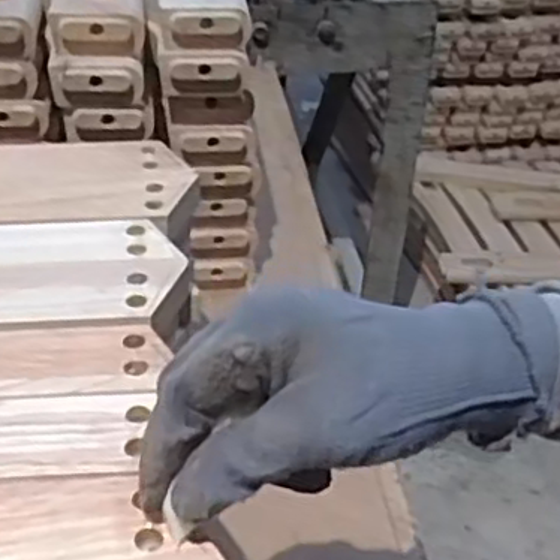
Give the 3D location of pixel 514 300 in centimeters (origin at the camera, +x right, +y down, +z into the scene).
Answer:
(8.4, 0.7, 33.5)

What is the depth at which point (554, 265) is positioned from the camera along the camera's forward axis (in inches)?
67.26

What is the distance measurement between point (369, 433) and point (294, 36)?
3.290 ft

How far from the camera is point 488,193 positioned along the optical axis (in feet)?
6.278

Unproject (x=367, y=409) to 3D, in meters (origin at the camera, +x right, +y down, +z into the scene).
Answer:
(0.028, 0.042, 0.295)

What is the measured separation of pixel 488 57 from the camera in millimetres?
1941

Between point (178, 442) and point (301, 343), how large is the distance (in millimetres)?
53

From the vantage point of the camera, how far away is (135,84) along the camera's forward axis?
2.013 ft

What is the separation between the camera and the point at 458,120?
201.4cm

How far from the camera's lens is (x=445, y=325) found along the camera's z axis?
318 mm

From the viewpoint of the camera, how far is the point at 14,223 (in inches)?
18.62

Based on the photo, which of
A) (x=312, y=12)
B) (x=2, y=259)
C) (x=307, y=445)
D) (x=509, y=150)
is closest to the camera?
(x=307, y=445)

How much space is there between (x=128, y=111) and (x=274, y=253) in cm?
22.5

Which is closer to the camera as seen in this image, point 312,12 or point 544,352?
point 544,352

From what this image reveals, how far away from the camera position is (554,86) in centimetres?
202.0

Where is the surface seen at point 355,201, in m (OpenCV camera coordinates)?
(0.173, -0.183, 2.118)

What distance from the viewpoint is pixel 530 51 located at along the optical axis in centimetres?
195.2

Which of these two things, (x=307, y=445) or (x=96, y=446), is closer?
(x=307, y=445)

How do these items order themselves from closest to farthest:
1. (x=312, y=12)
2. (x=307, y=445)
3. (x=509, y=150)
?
(x=307, y=445) → (x=312, y=12) → (x=509, y=150)

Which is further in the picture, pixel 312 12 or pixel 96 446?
pixel 312 12

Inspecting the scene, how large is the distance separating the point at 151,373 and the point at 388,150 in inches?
41.06

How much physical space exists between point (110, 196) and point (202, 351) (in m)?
0.222

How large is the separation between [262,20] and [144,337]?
0.901 meters
